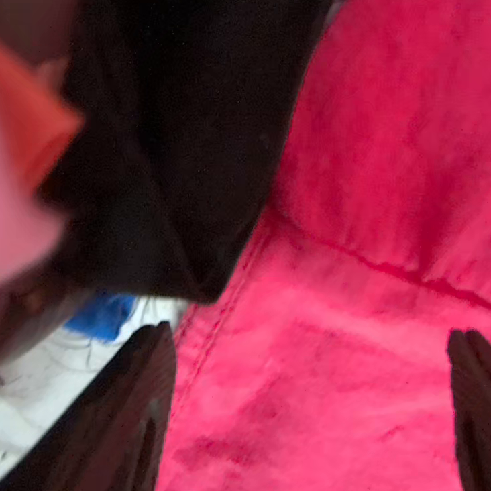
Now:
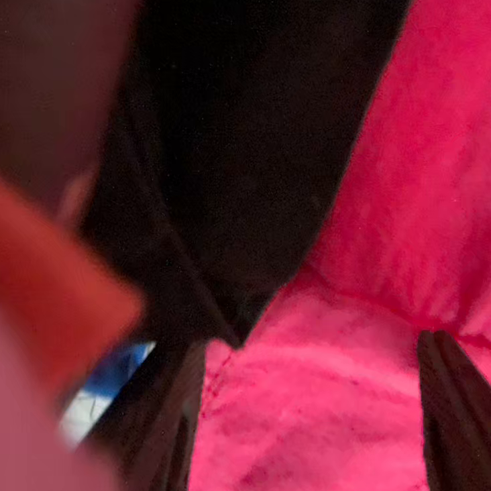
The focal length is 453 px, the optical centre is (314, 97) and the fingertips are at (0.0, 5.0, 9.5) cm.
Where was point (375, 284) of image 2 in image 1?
[342, 232]
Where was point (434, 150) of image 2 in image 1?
[389, 111]
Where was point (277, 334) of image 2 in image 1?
[256, 281]
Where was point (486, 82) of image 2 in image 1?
[432, 50]
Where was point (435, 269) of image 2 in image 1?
[397, 219]
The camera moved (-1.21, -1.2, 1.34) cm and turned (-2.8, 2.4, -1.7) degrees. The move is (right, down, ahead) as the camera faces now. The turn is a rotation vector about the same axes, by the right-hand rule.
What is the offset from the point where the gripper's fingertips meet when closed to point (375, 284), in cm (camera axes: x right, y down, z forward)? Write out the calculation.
In image 1: (342, 232)
Lens distortion: small
With the camera's turn undone = (342, 232) rotated by (2.8, -2.4, 1.7) degrees = (319, 209)
Shift in y = 209 - 284 = -75 px
Pixels from centre = 209 - 97 = 112 px
Depth = (focal length * move down - pixels from centre * move ahead) / shift = (453 * (-1.2) - 112 * 1.34) / (-75) = (-543.6 - 150.08) / (-75) = -693.68 / (-75) = 9.2 cm
Right of the camera ≈ 1.3 cm
Down from the camera ≈ 3.6 cm
From the fingertips = (right, down, depth) - fingertips = (1.3, 3.6, 9.2) - (0.0, 5.0, 9.5) = (1.3, -1.4, -0.3) cm
If I closed now, would that point be between the fingertips? maybe
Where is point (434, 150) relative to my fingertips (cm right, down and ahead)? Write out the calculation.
In image 1: (389, 111)
Lens distortion: small
With the camera's turn undone = (389, 111) rotated by (2.8, -2.4, 1.7) degrees = (369, 91)
Shift in x = 369 - 434 = -65 px
Pixels from centre = 369 - 314 = 55 px
Depth = (focal length * move right - pixels from centre * move ahead) / shift = (453 * (-1.21) - 55 * 1.34) / (-65) = (-548.13 - 73.7) / (-65) = -621.83 / (-65) = 9.6 cm
Right of the camera = (x - centre x) * depth / focal length = (434 - 314) * 9.6 / 453 = 2.5 cm
Down from the camera = (y - centre y) * depth / focal length = (150 - 97) * 9.6 / 453 = 1.1 cm
From the fingertips = (right, down, depth) - fingertips = (2.5, 1.1, 9.6) - (0.0, 5.0, 9.5) = (2.5, -3.9, 0.1) cm
If I closed now, would that point be between the fingertips? no
